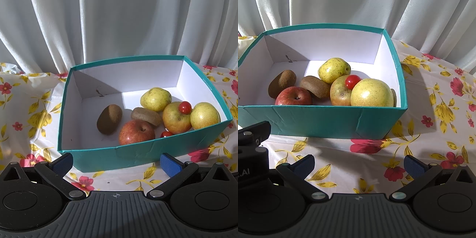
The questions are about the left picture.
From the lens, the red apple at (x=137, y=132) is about 23cm away.
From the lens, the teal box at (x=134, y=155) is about 20cm away.
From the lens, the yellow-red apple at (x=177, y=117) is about 25cm away.
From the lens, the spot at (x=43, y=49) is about 37cm away.
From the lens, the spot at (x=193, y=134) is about 17cm away.
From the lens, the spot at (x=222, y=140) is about 26cm away.
